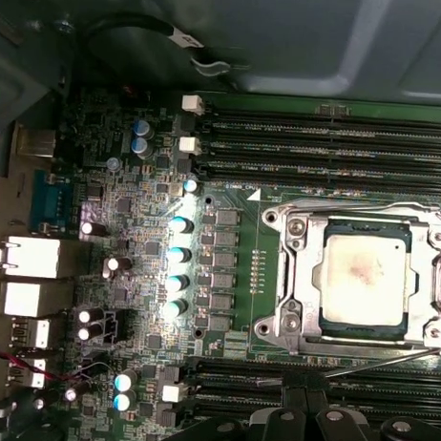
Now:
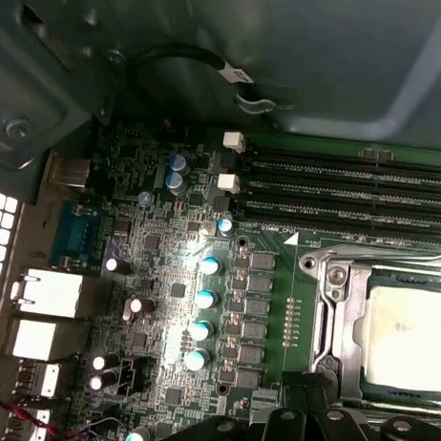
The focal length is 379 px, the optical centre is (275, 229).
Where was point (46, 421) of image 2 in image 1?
[43, 368]
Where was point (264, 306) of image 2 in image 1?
[232, 259]
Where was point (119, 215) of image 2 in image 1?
[91, 181]
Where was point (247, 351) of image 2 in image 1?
[218, 299]
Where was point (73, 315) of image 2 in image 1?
[55, 276]
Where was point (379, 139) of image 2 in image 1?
[335, 95]
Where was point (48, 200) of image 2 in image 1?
[19, 172]
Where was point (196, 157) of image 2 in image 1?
[159, 120]
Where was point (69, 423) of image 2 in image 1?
[65, 369]
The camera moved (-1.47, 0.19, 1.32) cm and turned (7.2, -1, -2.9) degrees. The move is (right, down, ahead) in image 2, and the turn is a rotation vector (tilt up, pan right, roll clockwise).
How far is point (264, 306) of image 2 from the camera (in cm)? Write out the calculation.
Match in image 1: (232, 259)
Lens distortion: small
With the camera's turn undone = (232, 259) rotated by (-7.2, 1, 2.9) degrees = (235, 305)
Disparity in x = 235 - 264 = -29 px
Pixels from centre = 235 - 275 = -40 px
Depth = (focal length * move right - pixels from centre * move ahead) / disparity = (379 * (-1.47) - (-40) * 1.32) / (-29) = (-557.13 - (-52.8)) / (-29) = -504.33 / (-29) = 17.4 cm
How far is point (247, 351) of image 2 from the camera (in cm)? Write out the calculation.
Match in image 1: (218, 299)
Lens distortion: small
With the camera's turn undone = (218, 299) rotated by (-7.2, 1, 2.9) degrees = (218, 346)
Disparity in x = 218 - 247 = -29 px
Pixels from centre = 218 - 275 = -57 px
Depth = (focal length * move right - pixels from centre * move ahead) / disparity = (379 * (-1.47) - (-57) * 1.32) / (-29) = (-557.13 - (-75.24)) / (-29) = -481.89 / (-29) = 16.6 cm
